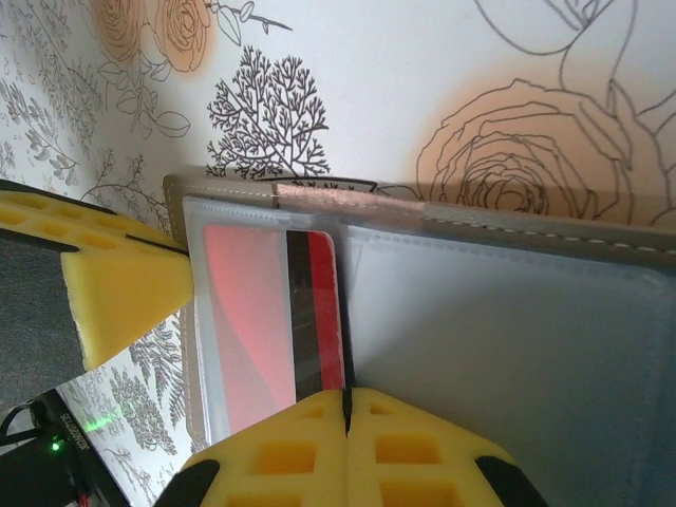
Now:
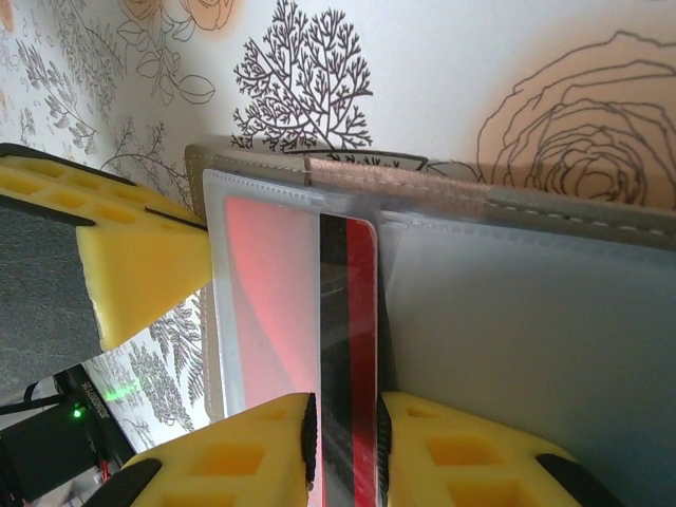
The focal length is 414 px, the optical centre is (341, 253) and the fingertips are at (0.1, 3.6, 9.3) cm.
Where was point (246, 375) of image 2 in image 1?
[228, 392]
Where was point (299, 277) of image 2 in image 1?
[271, 292]
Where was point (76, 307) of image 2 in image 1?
[60, 329]
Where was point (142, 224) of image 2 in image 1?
[123, 249]
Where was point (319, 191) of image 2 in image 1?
[285, 212]
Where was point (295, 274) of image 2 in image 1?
[268, 289]
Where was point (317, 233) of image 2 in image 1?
[285, 249]
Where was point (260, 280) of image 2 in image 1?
[237, 299]
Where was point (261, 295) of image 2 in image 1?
[239, 313]
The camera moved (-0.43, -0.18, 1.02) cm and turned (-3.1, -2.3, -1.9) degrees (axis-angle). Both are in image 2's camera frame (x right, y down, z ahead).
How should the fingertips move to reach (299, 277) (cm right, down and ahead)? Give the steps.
Same point in image 1: (271, 292)
Lens distortion: small
With the camera's turn undone = (271, 292) rotated by (3.1, 2.3, 1.9) degrees = (287, 267)
Disparity in x = 287 − 299 = -12 px
Pixels from centre = 287 − 341 = -54 px
Depth = (focal length × move right − pixels from centre × move ahead) / disparity = (414 × (-0.43) − (-54) × 1.02) / (-12) = (-178.02 − (-55.08)) / (-12) = -122.94 / (-12) = 10.2 cm
Right of the camera = (x − centre x) × depth / focal length = (299 − 341) × 10.2 / 414 = -1.0 cm
Down from the camera = (y − centre y) × depth / focal length = (277 − 253) × 10.2 / 414 = 0.6 cm
From the fingertips = (right, down, depth) − fingertips = (-1.0, 0.6, 10.2) − (0.1, 3.6, 9.3) = (-1.1, -3.0, 0.9) cm
Between the fingers? no
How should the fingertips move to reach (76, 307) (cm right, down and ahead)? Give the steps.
Same point in image 1: (60, 329)
Lens distortion: small
With the camera's turn undone = (60, 329) rotated by (3.1, 2.3, 1.9) degrees = (84, 296)
Disparity in y = 296 − 307 = -11 px
Pixels from centre = 296 − 253 = 43 px
Depth = (focal length × move down − pixels from centre × move ahead) / disparity = (414 × (-0.18) − 43 × 1.02) / (-11) = (-74.52 − 43.86) / (-11) = -118.38 / (-11) = 10.8 cm
Right of the camera = (x − centre x) × depth / focal length = (76 − 341) × 10.8 / 414 = -6.9 cm
Down from the camera = (y − centre y) × depth / focal length = (307 − 253) × 10.8 / 414 = 1.4 cm
From the fingertips = (right, down, depth) − fingertips = (-6.9, 1.4, 10.8) − (0.1, 3.6, 9.3) = (-7.0, -2.2, 1.5) cm
Between the fingers? no
